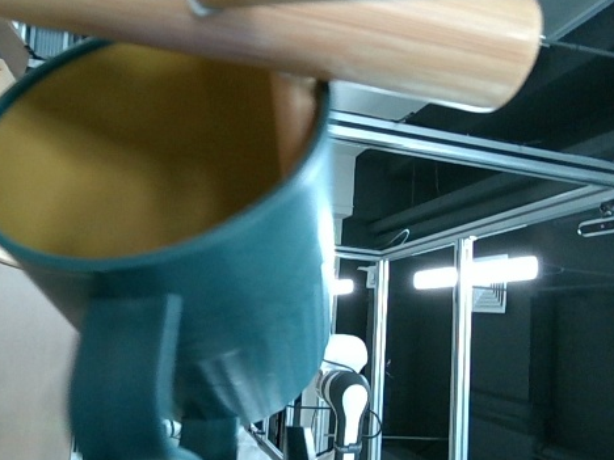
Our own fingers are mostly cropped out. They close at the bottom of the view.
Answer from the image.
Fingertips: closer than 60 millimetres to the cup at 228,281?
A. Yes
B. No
B
